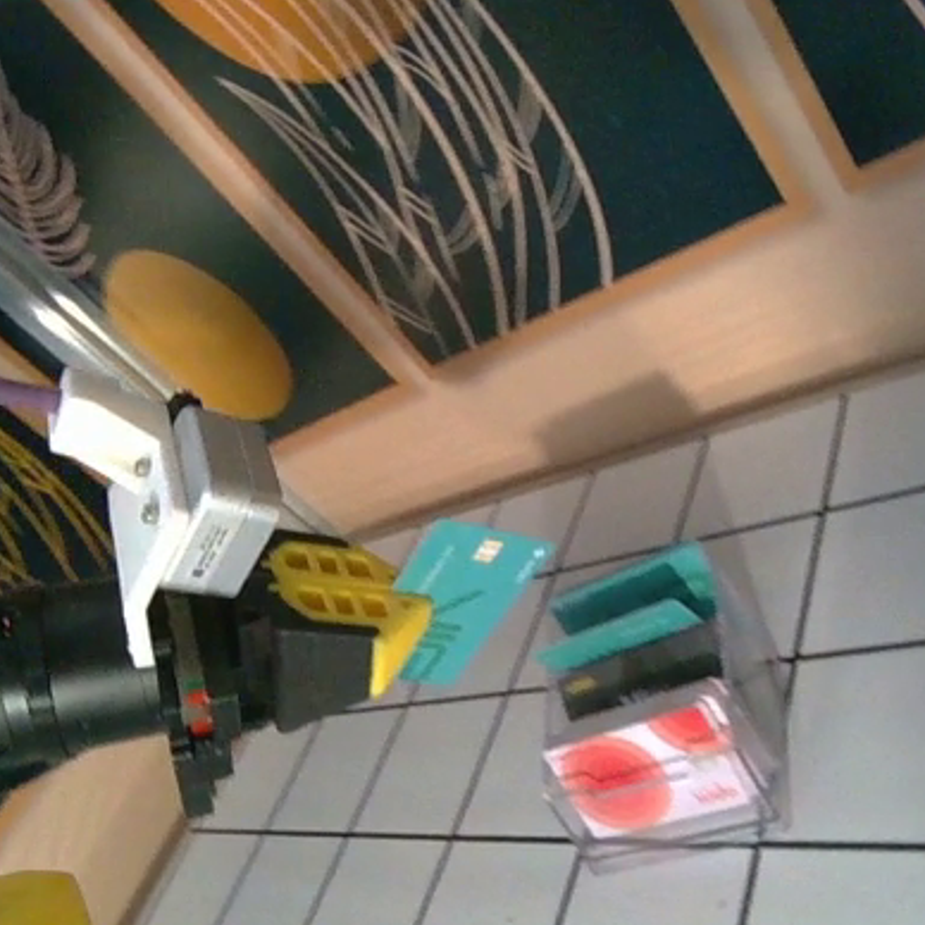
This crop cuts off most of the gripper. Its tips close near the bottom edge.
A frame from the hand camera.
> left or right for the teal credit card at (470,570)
left
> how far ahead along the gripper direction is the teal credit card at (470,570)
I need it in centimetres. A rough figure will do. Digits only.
25
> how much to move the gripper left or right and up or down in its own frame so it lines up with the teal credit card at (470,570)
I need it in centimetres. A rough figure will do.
2 left / 9 down
